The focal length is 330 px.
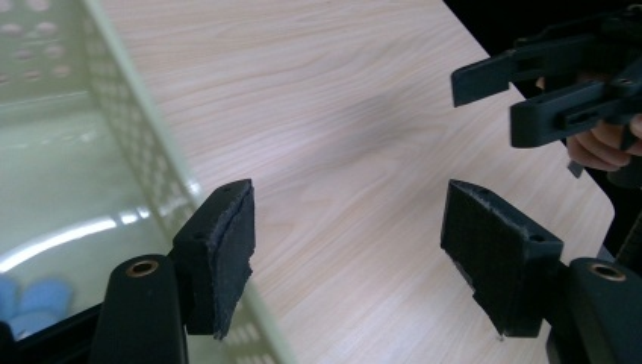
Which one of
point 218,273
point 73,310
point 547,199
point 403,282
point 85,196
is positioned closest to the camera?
point 218,273

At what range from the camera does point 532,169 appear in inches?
16.67

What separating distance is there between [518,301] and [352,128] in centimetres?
26.4

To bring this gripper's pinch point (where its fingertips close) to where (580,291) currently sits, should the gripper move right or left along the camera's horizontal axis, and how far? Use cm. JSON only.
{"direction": "right", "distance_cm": 3.6}

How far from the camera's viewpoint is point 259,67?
306 millimetres

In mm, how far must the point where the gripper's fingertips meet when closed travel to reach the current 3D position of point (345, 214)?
164

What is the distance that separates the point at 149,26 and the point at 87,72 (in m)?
0.088

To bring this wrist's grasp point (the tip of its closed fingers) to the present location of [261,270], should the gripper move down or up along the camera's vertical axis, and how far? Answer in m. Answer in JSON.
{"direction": "down", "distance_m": 0.055}

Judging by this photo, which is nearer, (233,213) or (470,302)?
(233,213)

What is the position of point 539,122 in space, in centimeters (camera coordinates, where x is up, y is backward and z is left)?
(2.8, -15.2, -10.3)

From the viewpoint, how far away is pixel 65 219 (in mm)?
190

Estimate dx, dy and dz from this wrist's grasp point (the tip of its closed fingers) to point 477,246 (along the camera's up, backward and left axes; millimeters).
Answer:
(-10, 31, -29)

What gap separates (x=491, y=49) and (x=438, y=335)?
507 millimetres

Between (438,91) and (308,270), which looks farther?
(438,91)

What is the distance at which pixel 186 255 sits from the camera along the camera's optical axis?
68 millimetres

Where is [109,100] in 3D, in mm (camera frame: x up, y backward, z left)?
(48, -196, 126)

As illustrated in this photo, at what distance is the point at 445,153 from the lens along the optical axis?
36.3 centimetres

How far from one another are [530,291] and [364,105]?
0.293m

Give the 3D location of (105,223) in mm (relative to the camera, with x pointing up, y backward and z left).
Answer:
(-26, -197, 130)

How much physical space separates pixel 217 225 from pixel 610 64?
244 mm

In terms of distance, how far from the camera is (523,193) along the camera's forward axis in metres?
0.392

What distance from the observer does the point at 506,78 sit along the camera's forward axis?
211mm

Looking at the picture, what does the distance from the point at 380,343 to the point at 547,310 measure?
19.3cm

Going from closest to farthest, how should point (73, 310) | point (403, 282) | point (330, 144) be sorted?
point (73, 310) < point (403, 282) < point (330, 144)

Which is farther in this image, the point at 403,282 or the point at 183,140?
the point at 403,282

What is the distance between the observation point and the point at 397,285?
0.265 m

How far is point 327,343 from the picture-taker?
223mm
